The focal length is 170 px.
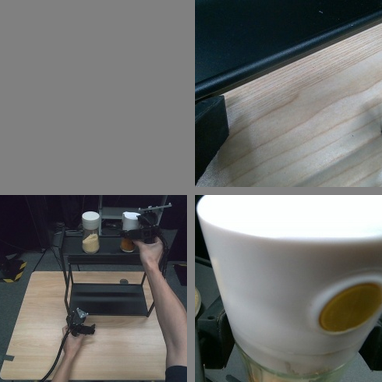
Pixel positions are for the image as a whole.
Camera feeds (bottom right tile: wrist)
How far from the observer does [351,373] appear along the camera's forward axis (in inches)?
4.57

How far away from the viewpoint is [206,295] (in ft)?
0.629

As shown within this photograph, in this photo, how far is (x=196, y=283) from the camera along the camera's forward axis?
20.7cm

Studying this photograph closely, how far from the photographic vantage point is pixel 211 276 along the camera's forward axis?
0.214 metres

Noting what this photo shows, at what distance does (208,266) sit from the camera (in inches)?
8.98

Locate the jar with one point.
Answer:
[299,292]

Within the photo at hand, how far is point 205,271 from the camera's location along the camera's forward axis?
0.725 feet
